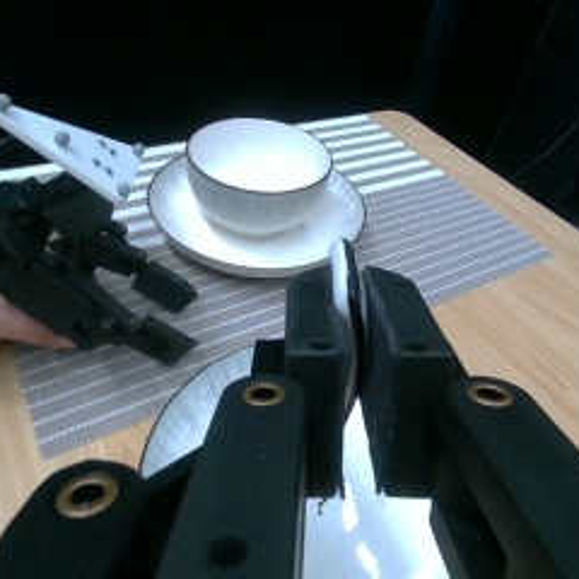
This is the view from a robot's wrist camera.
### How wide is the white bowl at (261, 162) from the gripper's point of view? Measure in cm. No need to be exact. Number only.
11

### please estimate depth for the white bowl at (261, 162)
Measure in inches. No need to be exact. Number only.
18

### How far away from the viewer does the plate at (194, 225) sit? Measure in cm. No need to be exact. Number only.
44

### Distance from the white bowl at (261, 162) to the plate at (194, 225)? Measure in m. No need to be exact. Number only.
0.08

